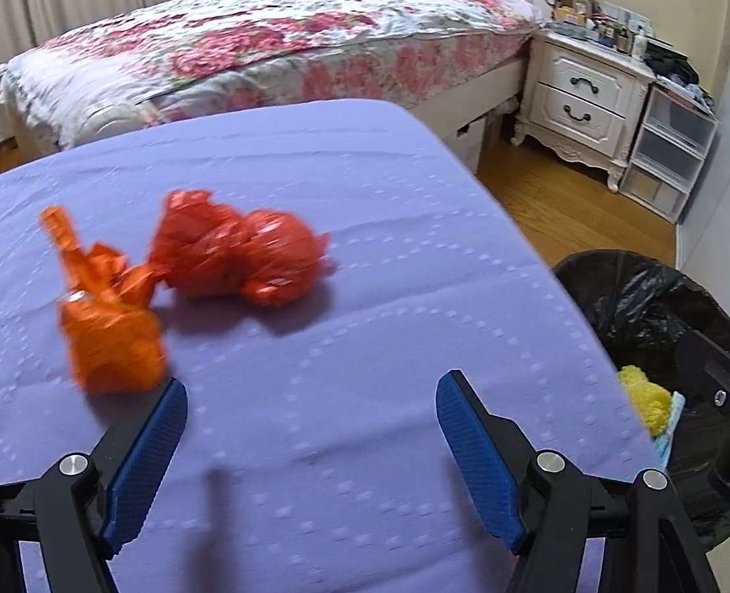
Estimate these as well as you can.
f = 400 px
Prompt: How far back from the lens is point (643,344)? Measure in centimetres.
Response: 31.7 centimetres

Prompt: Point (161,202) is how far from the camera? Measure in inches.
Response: 8.9 inches

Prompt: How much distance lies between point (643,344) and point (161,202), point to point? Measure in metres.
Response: 0.423 metres

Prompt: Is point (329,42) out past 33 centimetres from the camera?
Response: yes

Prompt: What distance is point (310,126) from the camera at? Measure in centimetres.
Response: 29.8 centimetres

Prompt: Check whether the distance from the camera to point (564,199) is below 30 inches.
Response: no

